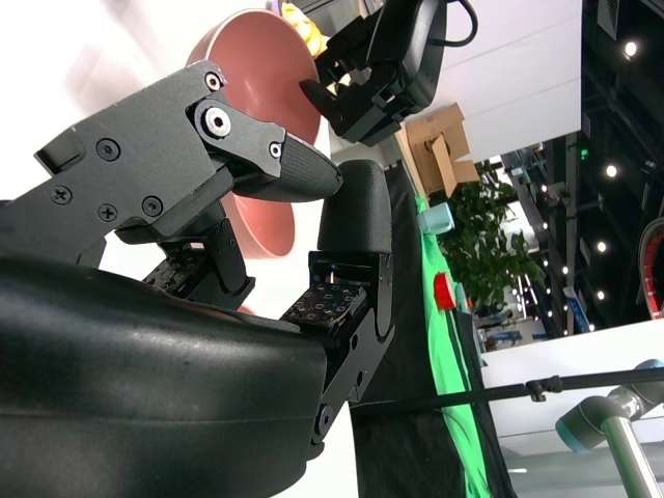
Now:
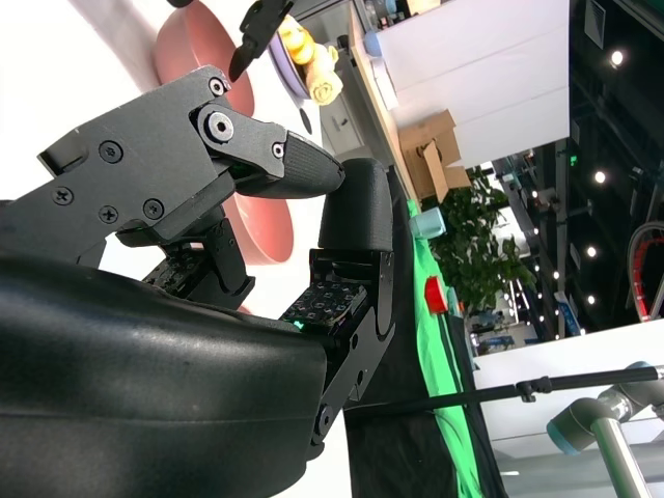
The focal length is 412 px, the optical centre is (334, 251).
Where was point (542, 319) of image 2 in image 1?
[550, 314]
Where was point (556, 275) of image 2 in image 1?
[565, 270]
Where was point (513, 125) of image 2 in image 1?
[522, 118]
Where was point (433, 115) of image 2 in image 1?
[441, 109]
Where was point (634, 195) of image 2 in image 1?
[646, 189]
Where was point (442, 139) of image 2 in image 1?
[451, 133]
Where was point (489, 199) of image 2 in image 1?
[497, 194]
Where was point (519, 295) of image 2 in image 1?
[527, 290]
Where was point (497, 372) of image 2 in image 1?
[505, 370]
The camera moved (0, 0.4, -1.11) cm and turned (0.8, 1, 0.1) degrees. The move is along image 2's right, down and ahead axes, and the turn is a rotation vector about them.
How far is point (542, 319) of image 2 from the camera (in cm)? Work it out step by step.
In image 1: (550, 314)
Lens distortion: small
Without the rotation = (550, 314) rotated by (-0.8, -1, -0.1) degrees = (541, 319)
Disparity in x = 541 - 542 = -1 px, too small to triangulate
Estimated depth ≈ 422.9 cm
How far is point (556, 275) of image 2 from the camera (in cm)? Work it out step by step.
In image 1: (565, 270)
Lens distortion: small
Without the rotation = (565, 270) rotated by (-0.8, -1, -0.1) degrees = (556, 275)
Disparity in x = 556 - 556 = 0 px, too small to triangulate
Estimated depth ≈ 435.0 cm
